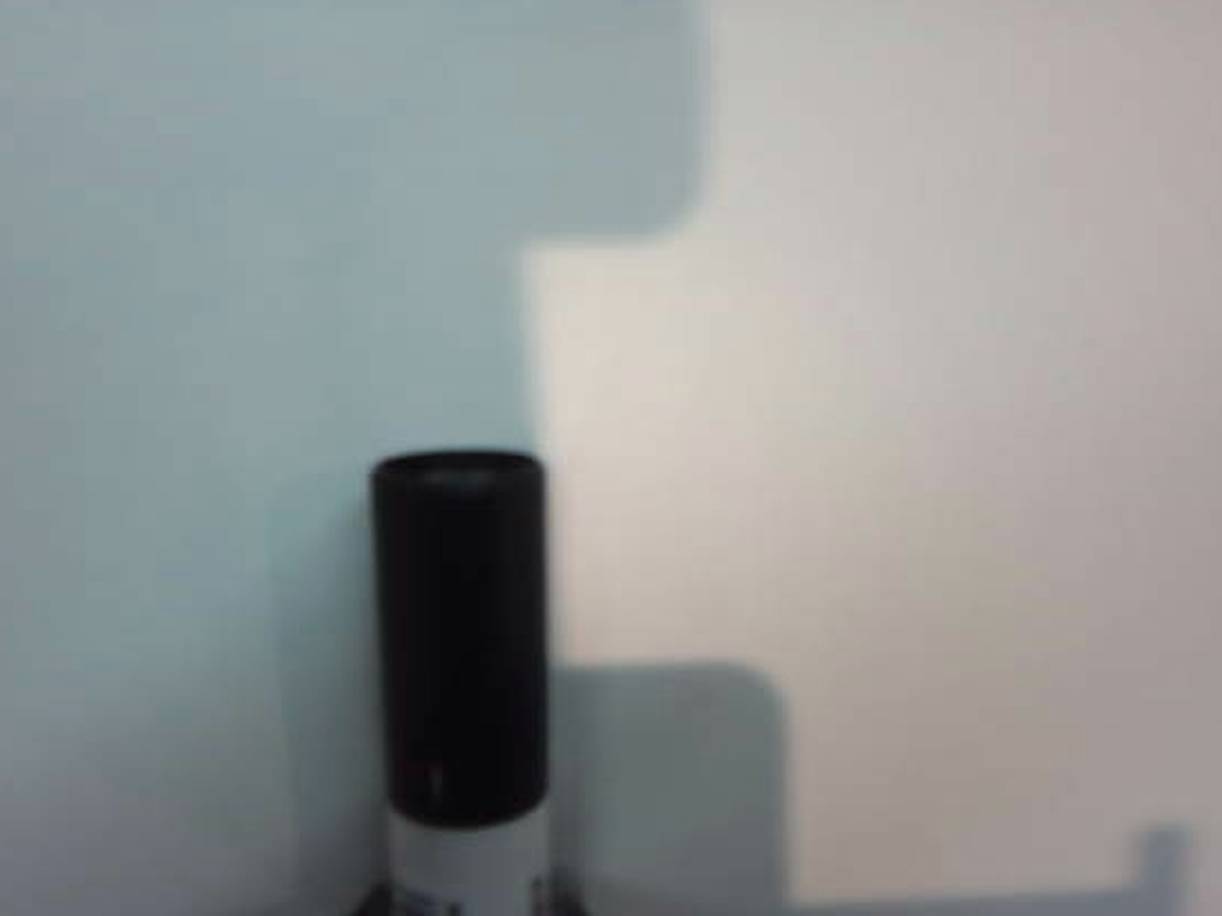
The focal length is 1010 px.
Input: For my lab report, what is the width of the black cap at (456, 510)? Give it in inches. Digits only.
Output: 0.5
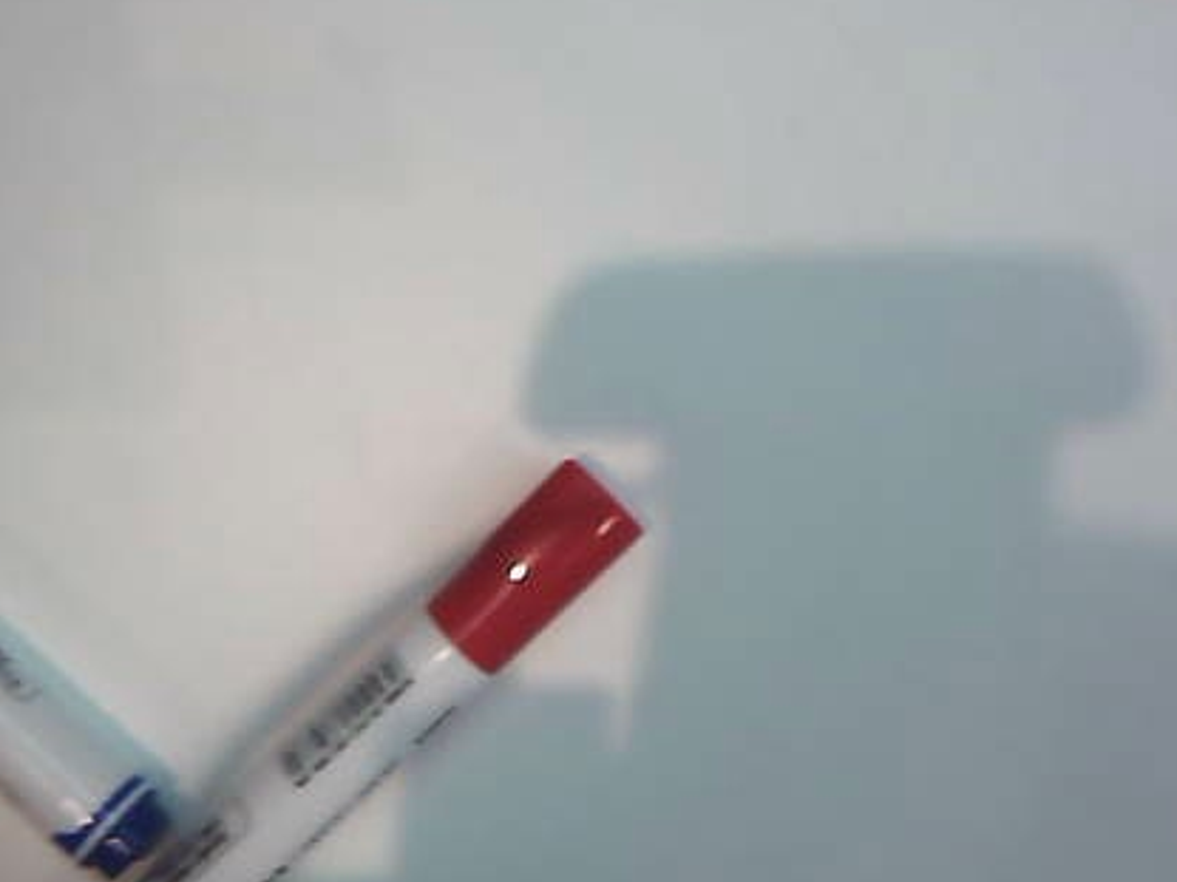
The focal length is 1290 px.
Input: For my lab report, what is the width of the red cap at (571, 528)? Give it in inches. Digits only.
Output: 0.6
